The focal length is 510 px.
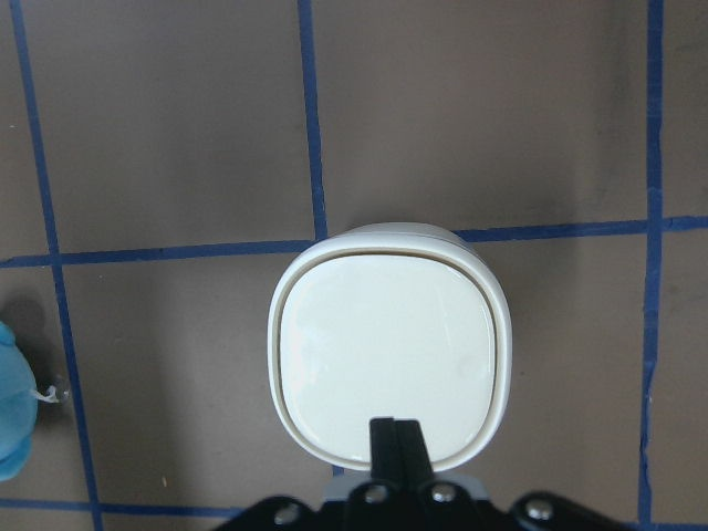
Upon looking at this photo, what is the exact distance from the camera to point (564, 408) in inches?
15.57

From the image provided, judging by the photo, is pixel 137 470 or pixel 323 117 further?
pixel 137 470

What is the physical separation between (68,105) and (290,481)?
36.6 centimetres

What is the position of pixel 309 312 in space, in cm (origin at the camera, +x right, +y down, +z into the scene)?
(-2.7, 2.7, 26.9)

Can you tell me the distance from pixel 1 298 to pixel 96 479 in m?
0.19

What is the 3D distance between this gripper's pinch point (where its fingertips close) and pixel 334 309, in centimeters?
11.5

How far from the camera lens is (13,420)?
0.43m

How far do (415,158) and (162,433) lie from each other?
32.7cm

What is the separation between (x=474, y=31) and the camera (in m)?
0.36

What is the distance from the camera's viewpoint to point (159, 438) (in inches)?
18.10

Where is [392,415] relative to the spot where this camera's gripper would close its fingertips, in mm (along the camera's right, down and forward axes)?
(6, 22, 112)

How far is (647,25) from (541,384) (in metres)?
0.26

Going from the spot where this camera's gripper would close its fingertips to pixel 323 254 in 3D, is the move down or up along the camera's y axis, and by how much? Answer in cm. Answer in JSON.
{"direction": "up", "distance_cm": 6.4}

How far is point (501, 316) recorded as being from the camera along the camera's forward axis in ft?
0.85

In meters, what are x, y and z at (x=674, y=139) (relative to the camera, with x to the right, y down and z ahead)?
(0.216, -0.084, 0.351)

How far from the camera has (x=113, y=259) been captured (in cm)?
43.4

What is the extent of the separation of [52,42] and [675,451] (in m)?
0.58

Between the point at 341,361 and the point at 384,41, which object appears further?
the point at 384,41

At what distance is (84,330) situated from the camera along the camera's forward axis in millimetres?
451

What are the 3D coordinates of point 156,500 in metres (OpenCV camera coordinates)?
(-0.189, 0.221, 0.472)

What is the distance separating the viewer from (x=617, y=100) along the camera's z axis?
13.87 inches

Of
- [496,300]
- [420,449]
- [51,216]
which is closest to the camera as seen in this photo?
[420,449]

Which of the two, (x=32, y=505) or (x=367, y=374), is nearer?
(x=367, y=374)

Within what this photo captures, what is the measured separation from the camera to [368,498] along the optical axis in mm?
111

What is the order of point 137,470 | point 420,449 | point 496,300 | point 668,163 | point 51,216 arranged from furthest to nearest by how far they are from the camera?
point 137,470
point 51,216
point 668,163
point 496,300
point 420,449

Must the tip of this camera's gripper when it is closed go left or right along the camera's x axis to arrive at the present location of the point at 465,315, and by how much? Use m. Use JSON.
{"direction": "right", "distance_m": 0.042}

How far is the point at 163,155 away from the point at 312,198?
127 millimetres
